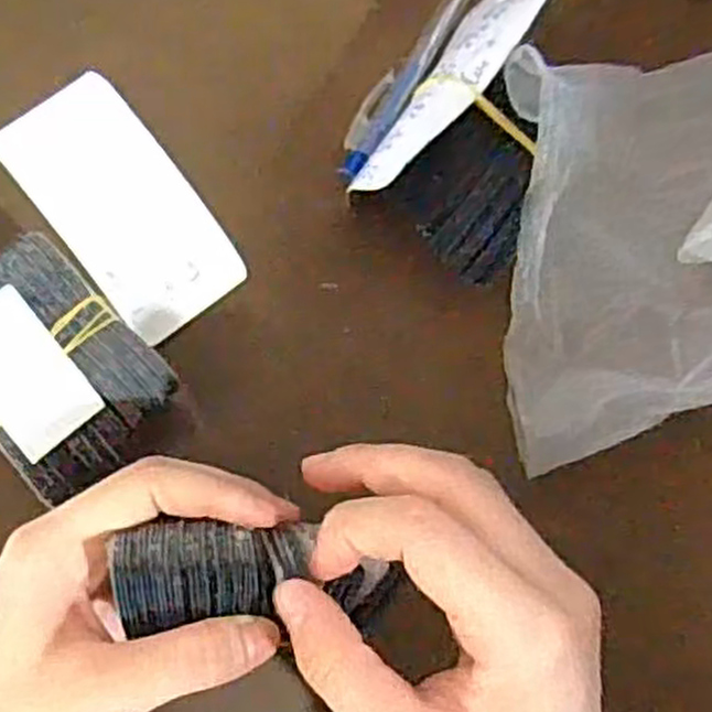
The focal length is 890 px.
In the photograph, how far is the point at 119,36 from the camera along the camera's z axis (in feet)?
1.175

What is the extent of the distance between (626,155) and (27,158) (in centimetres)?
23.2

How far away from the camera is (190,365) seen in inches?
13.14

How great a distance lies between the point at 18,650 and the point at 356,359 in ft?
0.553

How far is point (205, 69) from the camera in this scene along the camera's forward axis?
1.193 ft

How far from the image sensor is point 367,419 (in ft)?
1.145

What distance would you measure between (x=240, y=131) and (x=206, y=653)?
211 mm

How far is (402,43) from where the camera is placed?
380 mm

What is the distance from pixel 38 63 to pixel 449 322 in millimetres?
187

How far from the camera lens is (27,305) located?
29.0cm

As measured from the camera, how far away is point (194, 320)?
33.7 cm

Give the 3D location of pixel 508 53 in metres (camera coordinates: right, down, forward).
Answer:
(0.051, -0.102, 0.331)

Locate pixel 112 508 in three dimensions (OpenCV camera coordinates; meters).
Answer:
(-0.072, 0.045, 0.253)

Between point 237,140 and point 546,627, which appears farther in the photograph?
point 237,140

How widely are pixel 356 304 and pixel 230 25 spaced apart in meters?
0.123

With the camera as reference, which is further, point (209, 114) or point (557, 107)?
point (209, 114)

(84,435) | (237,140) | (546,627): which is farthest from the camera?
(237,140)

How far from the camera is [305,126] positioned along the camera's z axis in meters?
0.365

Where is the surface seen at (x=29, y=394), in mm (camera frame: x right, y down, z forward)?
(-108, 12, 283)

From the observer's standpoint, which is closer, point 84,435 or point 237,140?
point 84,435

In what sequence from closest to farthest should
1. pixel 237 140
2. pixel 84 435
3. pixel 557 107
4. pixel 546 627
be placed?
pixel 546 627
pixel 84 435
pixel 557 107
pixel 237 140

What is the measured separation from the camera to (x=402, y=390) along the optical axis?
1.151 ft

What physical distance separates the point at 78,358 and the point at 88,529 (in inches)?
2.57
